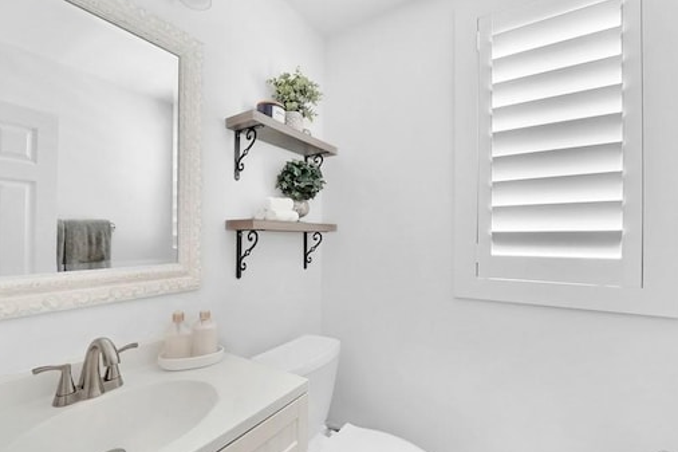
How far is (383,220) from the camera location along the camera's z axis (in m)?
1.62

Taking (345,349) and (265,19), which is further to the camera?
(345,349)

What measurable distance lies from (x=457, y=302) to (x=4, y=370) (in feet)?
4.71

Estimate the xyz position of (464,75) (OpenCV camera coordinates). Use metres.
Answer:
(0.50, -0.60, 1.45)

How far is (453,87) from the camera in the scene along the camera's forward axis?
4.85 feet

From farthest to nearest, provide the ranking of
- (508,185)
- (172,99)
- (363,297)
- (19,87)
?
1. (363,297)
2. (508,185)
3. (172,99)
4. (19,87)

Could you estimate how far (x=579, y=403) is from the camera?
125 cm

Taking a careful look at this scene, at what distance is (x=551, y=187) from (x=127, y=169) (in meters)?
1.39

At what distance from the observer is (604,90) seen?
48.1 inches

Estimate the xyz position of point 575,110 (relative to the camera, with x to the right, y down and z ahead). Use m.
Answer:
(0.80, -0.39, 1.26)

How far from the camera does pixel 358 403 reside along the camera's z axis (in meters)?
1.66

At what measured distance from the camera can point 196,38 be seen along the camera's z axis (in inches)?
44.6

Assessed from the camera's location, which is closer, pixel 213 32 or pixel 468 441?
pixel 213 32

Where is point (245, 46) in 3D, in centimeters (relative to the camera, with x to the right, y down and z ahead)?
(-37, -71, 134)

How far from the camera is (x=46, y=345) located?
75 centimetres

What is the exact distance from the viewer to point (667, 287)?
44.6 inches

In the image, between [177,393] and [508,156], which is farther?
[508,156]

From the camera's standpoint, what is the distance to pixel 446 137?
1492mm

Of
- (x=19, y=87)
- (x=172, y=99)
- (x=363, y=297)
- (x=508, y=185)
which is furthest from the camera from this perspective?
(x=363, y=297)

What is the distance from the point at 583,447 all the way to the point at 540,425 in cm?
13

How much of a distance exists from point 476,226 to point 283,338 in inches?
36.5

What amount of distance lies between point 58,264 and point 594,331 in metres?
1.63

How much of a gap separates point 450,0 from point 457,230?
0.96 metres
